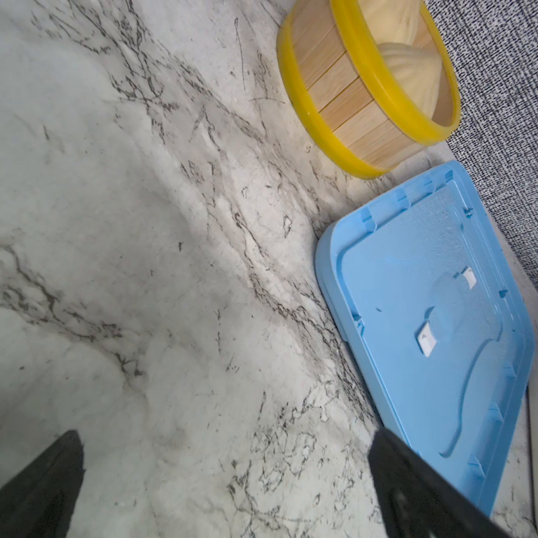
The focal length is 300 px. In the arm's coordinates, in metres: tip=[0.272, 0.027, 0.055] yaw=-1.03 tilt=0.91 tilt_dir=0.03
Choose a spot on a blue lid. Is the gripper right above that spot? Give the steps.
Blue lid: pixel (414, 273)
Spot straight below the gripper: (162, 427)
Offset right in the picture ~ 0.234 m
Offset up in the picture ~ 0.103 m
Picture right, in the arm's axes = (cos(yaw), sin(yaw)) = (cos(-1.03), sin(-1.03)) = (0.515, -0.857)
Picture up, in the arm's axes = (-sin(yaw), cos(yaw)) = (0.857, 0.515)
Move = offset right * picture right + offset up * picture up = 0.234 * (0.515, -0.857) + 0.103 * (0.857, 0.515) = (0.209, -0.147) m
Target = tip + move = (0.272, 0.027) + (0.209, -0.147) = (0.481, -0.120) m
Distance to move = sqrt(0.209**2 + (-0.147)**2) = 0.256 m
Lined up (within 0.02 m)? 0.256 >= 0.02, so no
